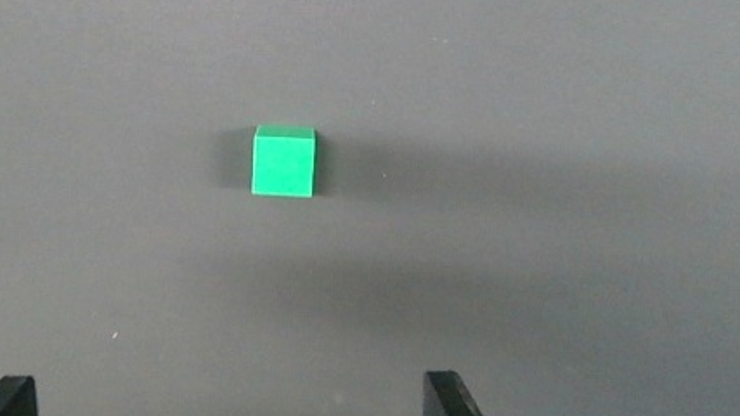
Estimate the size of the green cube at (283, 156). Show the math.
True span ≈ 4.0 cm
Endpoints: (282, 194), (285, 127)
Span in pixels = √((285 - 282)² + (194 - 127)²) = 67 px
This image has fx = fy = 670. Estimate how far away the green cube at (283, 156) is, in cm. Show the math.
Distance = focal length × true span / span in pixels = 670 × 4.0 / 67 = 40.0 cm
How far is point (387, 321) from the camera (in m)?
0.445
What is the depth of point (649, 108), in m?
0.410
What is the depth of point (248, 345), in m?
0.452
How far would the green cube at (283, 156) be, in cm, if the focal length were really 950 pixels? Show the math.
Distance = focal length × true span / span in pixels = 950 × 4.0 / 67 = 56.7 cm
